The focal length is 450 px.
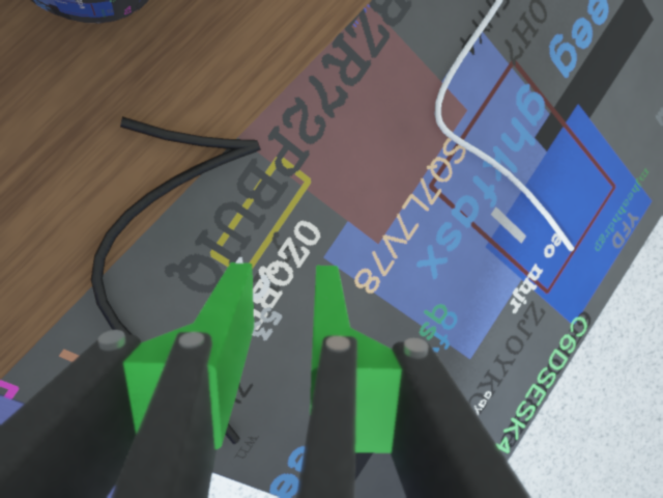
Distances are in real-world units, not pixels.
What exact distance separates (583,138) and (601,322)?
1703 millimetres

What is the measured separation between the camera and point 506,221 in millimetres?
336

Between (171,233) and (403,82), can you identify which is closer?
(171,233)

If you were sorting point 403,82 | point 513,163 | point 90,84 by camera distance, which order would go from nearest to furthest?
point 90,84 → point 403,82 → point 513,163

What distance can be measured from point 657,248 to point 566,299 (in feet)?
5.956

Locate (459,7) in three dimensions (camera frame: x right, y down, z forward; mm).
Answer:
(82, -154, 286)

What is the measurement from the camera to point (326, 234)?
0.926 feet

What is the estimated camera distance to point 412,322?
0.322m

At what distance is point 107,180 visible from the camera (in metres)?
0.229

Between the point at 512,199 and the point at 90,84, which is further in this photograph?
the point at 512,199

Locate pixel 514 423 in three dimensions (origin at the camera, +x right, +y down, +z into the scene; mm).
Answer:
(157, 150, 384)

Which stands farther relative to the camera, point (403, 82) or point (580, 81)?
point (580, 81)

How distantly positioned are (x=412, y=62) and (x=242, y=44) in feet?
0.351

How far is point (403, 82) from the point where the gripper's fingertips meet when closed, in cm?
20.3

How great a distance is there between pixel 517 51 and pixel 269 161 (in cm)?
19.2

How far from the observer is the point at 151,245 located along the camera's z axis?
0.244 m

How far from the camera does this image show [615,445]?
6.464ft

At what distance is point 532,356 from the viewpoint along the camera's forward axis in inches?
14.83

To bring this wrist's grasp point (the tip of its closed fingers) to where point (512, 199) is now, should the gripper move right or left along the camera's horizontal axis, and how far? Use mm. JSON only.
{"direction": "right", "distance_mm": 149}

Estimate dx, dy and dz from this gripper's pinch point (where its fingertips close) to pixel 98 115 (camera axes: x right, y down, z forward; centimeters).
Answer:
(-10.2, -8.0, 9.4)

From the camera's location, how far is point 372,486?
338mm

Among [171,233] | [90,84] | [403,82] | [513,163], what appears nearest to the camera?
[90,84]

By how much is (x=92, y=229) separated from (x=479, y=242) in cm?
25.3

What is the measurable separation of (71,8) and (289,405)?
9.66 inches

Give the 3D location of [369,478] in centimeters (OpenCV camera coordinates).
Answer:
(2.8, 17.2, 33.5)

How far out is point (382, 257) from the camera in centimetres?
30.1
